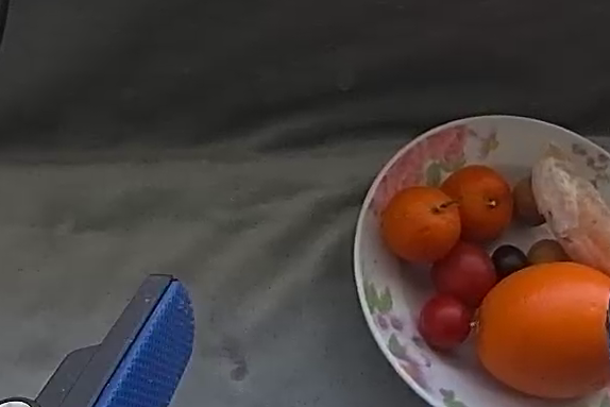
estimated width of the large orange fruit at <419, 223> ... 3.8 cm
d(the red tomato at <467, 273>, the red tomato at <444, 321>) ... 2.9 cm
